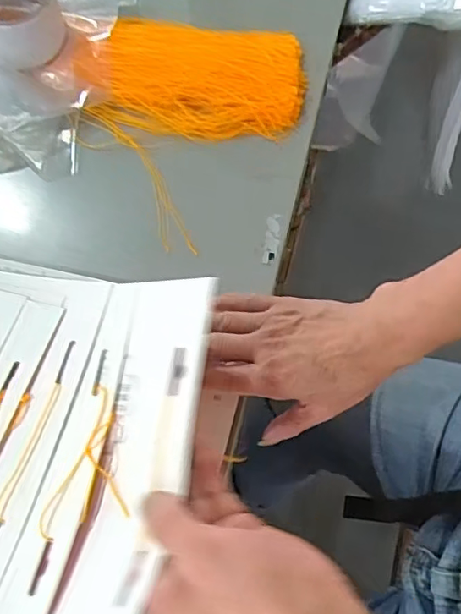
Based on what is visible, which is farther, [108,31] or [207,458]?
[108,31]

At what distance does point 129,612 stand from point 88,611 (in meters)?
0.024

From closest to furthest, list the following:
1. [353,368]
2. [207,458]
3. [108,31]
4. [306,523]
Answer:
1. [207,458]
2. [353,368]
3. [108,31]
4. [306,523]

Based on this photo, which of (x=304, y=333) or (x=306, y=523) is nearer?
(x=304, y=333)

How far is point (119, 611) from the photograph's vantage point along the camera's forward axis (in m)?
0.273

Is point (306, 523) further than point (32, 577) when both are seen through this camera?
Yes

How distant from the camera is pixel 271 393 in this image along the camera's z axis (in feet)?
1.226

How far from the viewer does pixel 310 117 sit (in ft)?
1.814

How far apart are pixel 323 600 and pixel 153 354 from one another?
0.171 meters

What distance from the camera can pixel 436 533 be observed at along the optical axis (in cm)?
44.4

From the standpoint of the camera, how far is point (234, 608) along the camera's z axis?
9.60 inches

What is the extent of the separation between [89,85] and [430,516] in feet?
1.685

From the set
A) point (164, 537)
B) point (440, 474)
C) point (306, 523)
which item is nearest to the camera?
point (164, 537)

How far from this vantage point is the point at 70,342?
0.371m

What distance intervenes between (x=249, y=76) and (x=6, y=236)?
0.273m

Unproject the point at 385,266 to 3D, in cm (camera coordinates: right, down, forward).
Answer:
(59.5, -15.0, 205.7)

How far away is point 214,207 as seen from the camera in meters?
0.506

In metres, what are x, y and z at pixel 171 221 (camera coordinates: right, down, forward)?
(-0.051, -0.075, 0.498)

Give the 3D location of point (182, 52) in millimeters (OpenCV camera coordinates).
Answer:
(-45, -245, 554)

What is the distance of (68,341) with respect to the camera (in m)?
0.372

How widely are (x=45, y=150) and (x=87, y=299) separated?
232mm

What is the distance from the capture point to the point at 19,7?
0.588 metres

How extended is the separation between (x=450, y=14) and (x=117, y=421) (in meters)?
0.494
